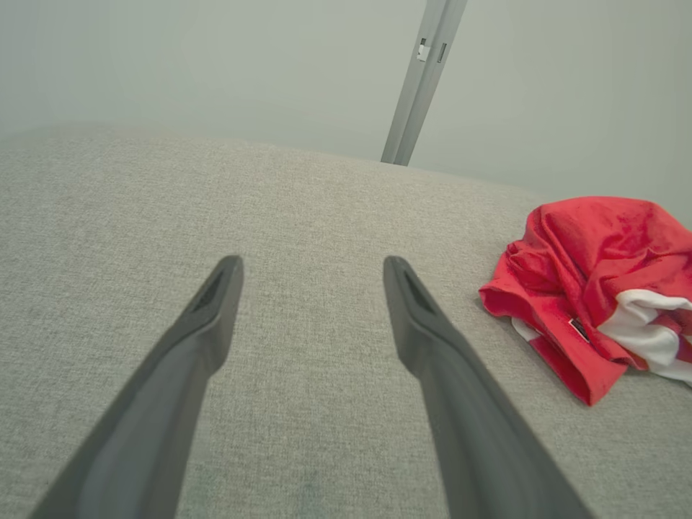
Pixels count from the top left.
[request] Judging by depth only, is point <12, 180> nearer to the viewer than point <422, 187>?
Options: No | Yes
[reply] Yes
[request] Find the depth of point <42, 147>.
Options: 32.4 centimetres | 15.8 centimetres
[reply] 32.4 centimetres
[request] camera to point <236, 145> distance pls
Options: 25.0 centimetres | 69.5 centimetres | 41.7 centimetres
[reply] 41.7 centimetres
